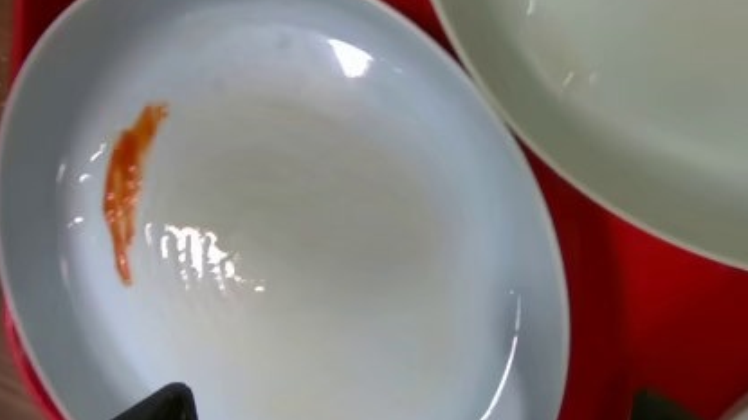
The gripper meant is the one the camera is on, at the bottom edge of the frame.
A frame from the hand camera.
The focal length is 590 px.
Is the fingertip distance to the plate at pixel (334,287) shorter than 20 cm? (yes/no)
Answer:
yes
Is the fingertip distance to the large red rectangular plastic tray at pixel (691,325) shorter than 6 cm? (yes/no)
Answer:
no
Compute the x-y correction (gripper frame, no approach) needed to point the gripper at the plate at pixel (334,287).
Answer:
2.4 cm left / 2.7 cm down
